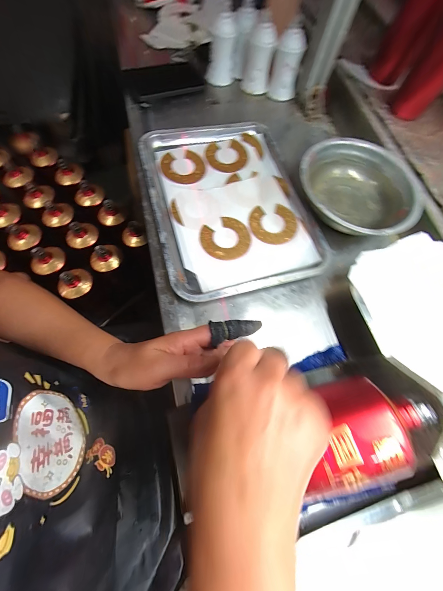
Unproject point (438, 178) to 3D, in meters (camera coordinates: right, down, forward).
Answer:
(0.422, -0.228, 0.450)

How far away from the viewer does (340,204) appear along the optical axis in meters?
0.429

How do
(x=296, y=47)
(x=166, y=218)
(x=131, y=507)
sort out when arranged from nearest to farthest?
(x=131, y=507) → (x=166, y=218) → (x=296, y=47)

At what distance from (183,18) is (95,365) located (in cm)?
89.8

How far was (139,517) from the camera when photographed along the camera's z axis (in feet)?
0.892

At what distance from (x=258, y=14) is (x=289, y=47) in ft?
0.326

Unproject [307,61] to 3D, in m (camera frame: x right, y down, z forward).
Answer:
(0.181, -0.490, 0.487)

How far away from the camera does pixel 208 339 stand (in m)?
0.232

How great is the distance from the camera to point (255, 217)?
0.407 metres

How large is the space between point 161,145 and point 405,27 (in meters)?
0.568

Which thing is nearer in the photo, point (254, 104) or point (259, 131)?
point (259, 131)

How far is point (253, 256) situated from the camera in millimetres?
374

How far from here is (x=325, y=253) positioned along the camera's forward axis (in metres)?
0.380

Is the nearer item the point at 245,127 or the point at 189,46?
the point at 245,127

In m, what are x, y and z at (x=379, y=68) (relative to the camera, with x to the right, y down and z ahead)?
(0.371, -0.532, 0.545)

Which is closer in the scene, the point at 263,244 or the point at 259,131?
the point at 263,244

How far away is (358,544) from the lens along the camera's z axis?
41.3 cm

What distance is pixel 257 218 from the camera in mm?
407

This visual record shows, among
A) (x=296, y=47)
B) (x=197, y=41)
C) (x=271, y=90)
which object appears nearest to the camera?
(x=296, y=47)

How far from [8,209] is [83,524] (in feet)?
2.459

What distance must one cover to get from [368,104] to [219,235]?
49.1 centimetres

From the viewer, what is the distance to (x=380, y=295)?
0.340m

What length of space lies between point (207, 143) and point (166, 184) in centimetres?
14.0
